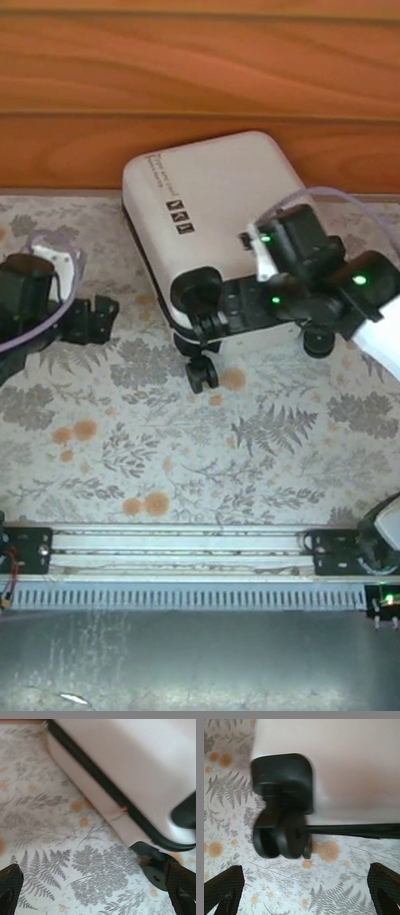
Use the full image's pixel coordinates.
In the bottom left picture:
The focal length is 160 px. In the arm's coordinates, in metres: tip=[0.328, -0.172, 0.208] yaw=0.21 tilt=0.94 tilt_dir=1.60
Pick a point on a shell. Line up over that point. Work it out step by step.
Shell: at (144, 764)
Going straight down, the gripper lands at: (66, 886)
Offset right in the picture ~ 0.064 m
Offset up in the picture ~ 0.118 m
Picture right, in the arm's axes = (cos(yaw), sin(yaw)) = (cos(0.21), sin(0.21)) = (0.978, 0.208)
Picture up, in the arm's axes = (-sin(yaw), cos(yaw)) = (-0.208, 0.978)
Move = offset right * picture right + offset up * picture up = 0.064 * (0.978, 0.208) + 0.118 * (-0.208, 0.978) = (0.038, 0.129) m
Goal = tip + move = (0.328, -0.172) + (0.038, 0.129) = (0.366, -0.043) m
Length of the move = sqrt(0.038**2 + 0.129**2) = 0.134 m
Lined up before the move (within 0.02 m)? 0.134 >= 0.02, so no
